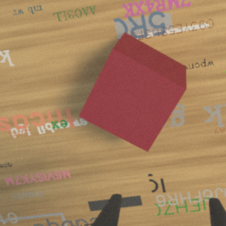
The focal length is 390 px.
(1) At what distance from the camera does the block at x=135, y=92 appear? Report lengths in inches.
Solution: Close to 10.4 in.
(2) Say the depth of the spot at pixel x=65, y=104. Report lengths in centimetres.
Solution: I'd estimate 33.6 cm.
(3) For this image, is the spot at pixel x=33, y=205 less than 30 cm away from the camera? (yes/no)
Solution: no
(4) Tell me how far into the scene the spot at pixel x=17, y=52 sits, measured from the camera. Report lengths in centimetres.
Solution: The depth is 32.6 cm.
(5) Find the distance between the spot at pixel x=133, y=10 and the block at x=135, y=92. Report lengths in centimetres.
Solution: I get 7.1 cm.
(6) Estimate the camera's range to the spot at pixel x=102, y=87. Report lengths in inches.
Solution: Its depth is about 10.5 in.
